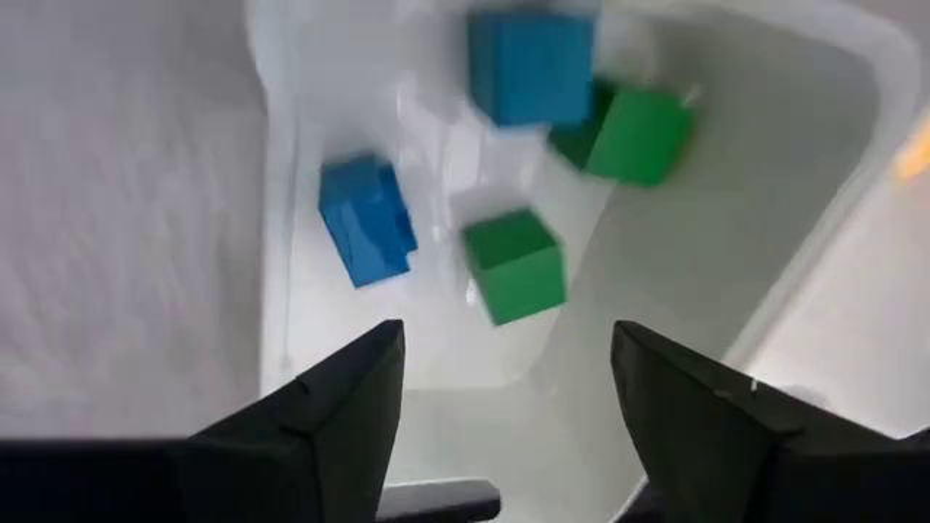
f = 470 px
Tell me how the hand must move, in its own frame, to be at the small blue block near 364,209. 4.1 cm left, 2.1 cm up, 4.1 cm forward.
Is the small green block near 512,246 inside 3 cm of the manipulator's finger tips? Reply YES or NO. NO.
